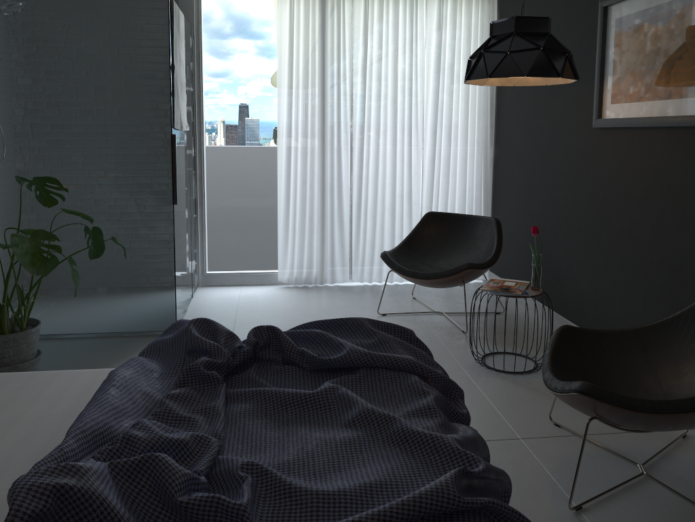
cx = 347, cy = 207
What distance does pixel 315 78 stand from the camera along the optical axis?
487cm

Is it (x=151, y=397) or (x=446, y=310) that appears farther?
(x=446, y=310)

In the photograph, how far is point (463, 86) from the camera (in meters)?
5.05

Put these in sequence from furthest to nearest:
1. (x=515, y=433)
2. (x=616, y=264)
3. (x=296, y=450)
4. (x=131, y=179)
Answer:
1. (x=131, y=179)
2. (x=616, y=264)
3. (x=515, y=433)
4. (x=296, y=450)

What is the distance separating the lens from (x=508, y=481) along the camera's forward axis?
150cm

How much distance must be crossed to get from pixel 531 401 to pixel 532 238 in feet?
5.61

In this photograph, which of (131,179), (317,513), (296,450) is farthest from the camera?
(131,179)

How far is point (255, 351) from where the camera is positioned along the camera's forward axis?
77.1 inches

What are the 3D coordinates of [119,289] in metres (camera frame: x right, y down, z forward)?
(-1.43, 0.51, 3.77)

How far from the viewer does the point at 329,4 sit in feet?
15.9

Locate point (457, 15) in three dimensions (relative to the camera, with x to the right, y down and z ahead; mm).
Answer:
(917, -1596, 4987)

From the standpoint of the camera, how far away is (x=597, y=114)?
347cm

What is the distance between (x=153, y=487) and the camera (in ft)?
4.03

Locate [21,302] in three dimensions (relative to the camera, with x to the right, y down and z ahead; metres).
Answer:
(-1.70, 0.49, 3.13)

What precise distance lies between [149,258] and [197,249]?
3.90 ft

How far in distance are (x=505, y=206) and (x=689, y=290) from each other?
218cm

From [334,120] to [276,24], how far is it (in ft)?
3.00

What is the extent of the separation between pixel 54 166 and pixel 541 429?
10.0 feet

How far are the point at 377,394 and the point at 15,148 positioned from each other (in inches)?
115

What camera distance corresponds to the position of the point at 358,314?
4299mm

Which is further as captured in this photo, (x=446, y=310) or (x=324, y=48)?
(x=324, y=48)

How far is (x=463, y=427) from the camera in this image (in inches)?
64.5
